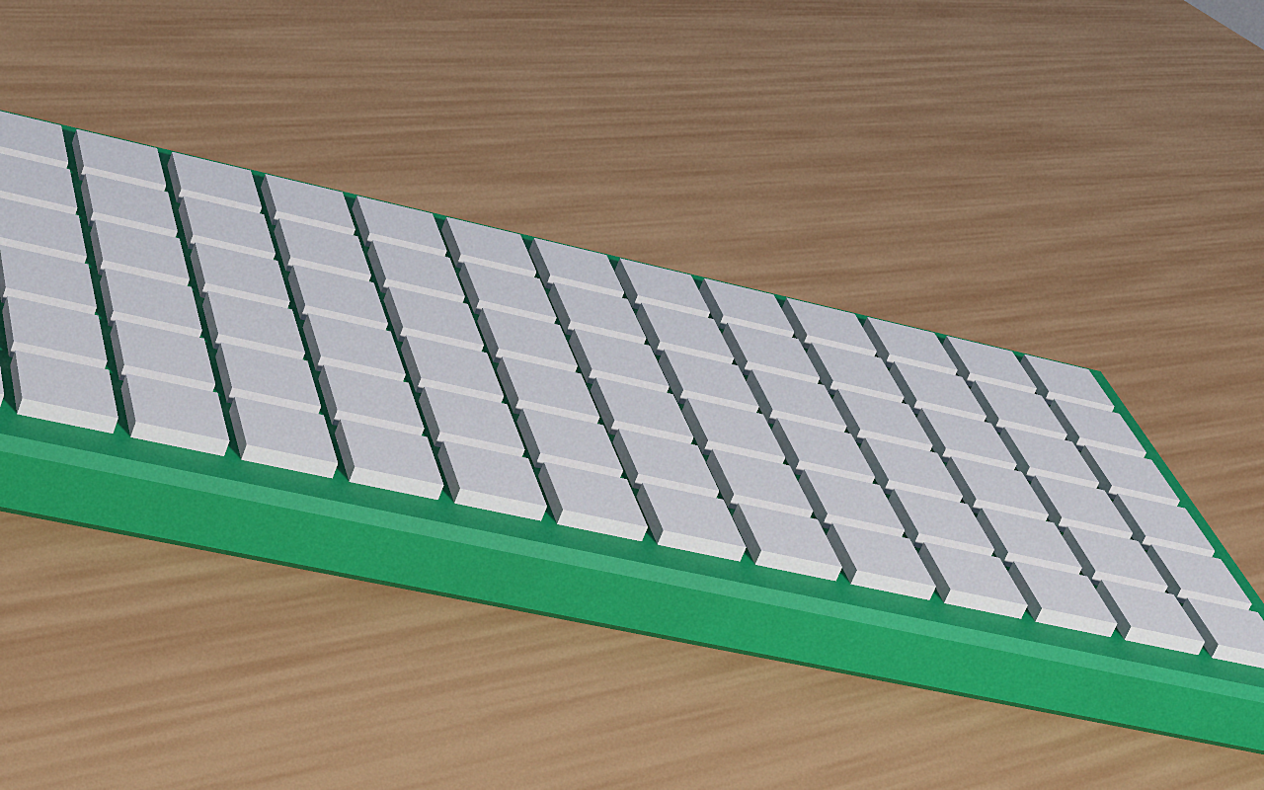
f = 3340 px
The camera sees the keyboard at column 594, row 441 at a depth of 600 millimetres.
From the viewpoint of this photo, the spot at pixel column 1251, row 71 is 1042 millimetres away.
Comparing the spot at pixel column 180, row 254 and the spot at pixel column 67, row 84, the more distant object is the spot at pixel column 67, row 84.
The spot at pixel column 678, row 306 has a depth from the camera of 669 millimetres.
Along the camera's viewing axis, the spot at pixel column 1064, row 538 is 643 millimetres out.
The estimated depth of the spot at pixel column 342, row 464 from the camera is 564 millimetres.
